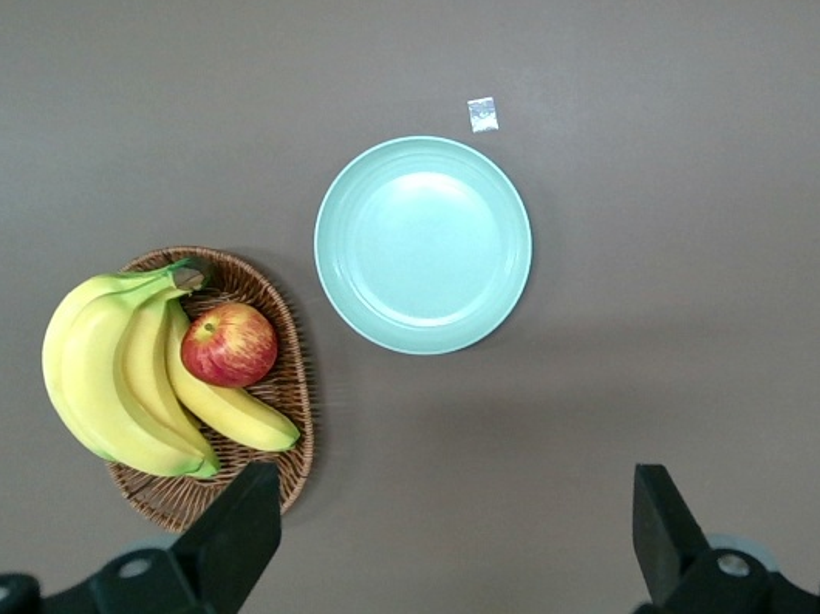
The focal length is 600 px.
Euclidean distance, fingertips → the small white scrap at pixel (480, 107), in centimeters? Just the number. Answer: 43.5
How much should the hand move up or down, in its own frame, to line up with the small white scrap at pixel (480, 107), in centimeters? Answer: 15.9 up
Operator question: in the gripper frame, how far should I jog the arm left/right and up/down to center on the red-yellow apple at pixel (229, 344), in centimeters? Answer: 21.9 left, then 4.9 down
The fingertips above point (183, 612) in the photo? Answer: yes
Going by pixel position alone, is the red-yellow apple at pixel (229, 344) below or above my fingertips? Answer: above
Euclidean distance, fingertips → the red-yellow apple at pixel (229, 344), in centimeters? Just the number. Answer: 41.1
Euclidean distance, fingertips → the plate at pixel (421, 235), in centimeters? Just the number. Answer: 40.6
